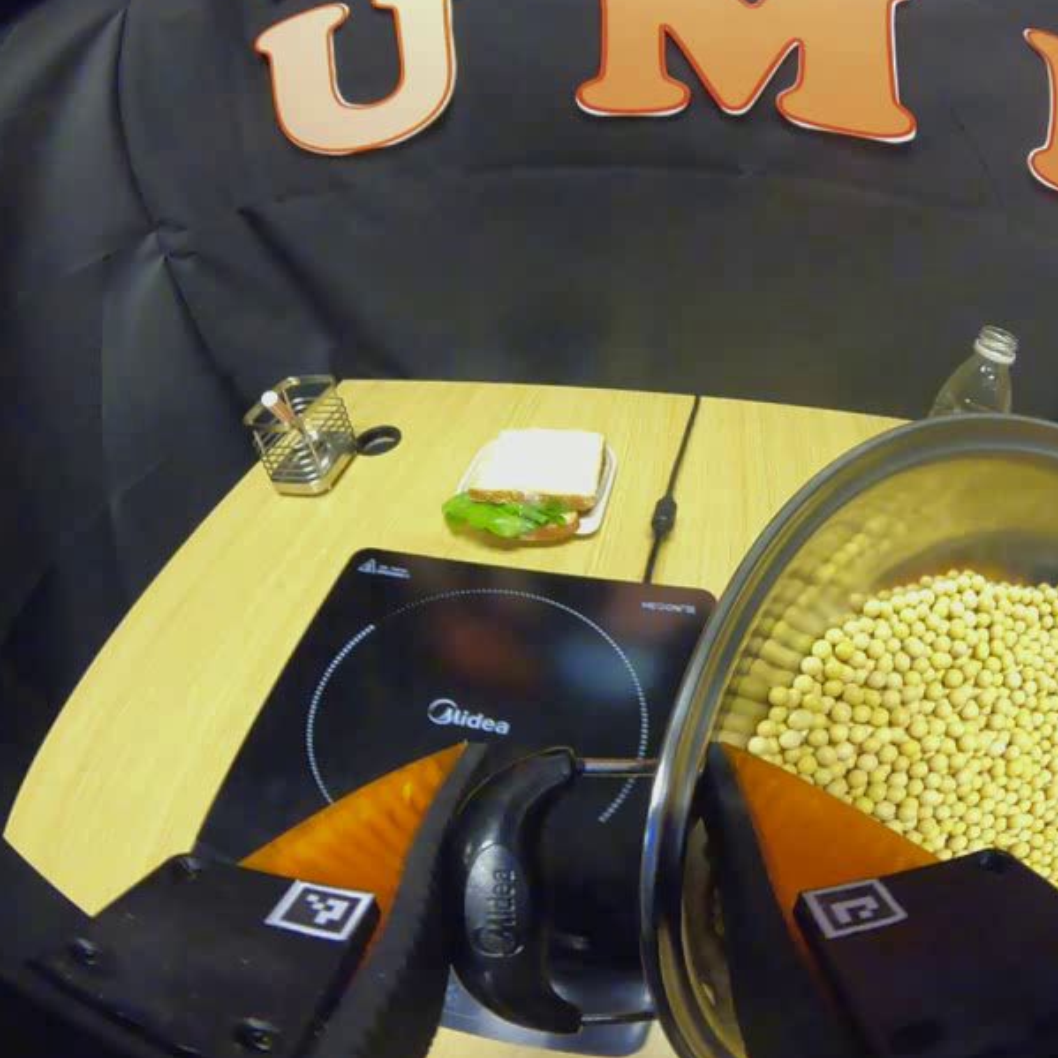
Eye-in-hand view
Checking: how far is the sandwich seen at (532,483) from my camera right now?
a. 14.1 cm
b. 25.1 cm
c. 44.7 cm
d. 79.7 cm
c.
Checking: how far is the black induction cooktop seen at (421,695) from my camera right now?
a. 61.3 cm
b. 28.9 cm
b.
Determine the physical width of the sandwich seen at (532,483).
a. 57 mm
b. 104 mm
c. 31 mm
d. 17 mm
b.
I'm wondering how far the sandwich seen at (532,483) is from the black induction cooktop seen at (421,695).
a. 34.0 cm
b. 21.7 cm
b.
